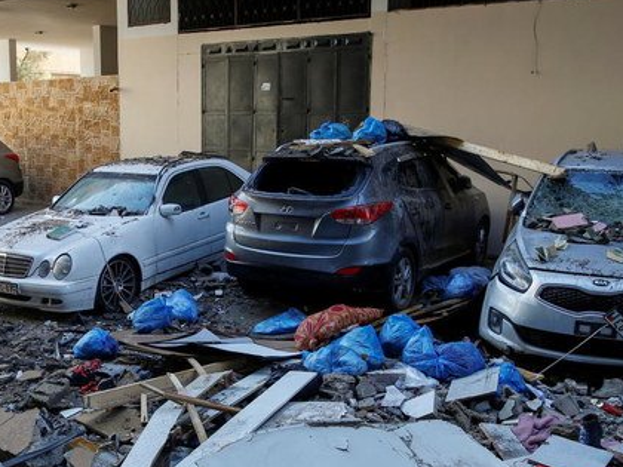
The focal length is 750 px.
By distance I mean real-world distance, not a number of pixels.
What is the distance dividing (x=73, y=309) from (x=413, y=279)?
3.75 meters

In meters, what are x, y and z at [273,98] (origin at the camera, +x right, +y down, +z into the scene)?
(-0.70, -2.47, 13.86)

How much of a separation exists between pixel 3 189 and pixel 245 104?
561 centimetres

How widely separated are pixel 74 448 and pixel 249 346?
2070 mm

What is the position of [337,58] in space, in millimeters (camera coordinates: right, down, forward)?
(431, -2989, 13057)

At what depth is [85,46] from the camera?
30.4 meters

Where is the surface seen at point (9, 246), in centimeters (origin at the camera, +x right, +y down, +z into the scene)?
(-331, 14, 802)

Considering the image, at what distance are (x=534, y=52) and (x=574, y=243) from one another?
5.40m

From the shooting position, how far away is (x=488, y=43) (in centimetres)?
1177

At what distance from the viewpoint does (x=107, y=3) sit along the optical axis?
1915 cm

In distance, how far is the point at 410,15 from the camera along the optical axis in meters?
12.3

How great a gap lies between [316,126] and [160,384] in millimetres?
8307

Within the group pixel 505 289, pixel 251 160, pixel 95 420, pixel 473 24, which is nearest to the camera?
pixel 95 420

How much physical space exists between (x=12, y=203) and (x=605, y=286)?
13226 millimetres

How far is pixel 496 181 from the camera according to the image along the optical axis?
10.9 meters

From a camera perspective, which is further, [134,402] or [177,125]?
[177,125]

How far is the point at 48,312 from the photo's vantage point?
8.22 meters

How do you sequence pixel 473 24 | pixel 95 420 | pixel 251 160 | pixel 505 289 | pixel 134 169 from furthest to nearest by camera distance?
pixel 251 160 > pixel 473 24 > pixel 134 169 > pixel 505 289 > pixel 95 420

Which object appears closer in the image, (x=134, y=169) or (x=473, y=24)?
(x=134, y=169)

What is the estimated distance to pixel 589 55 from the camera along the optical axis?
1116cm

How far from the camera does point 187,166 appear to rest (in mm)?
9768

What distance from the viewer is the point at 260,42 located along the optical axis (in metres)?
14.0

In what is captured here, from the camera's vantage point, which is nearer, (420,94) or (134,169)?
(134,169)
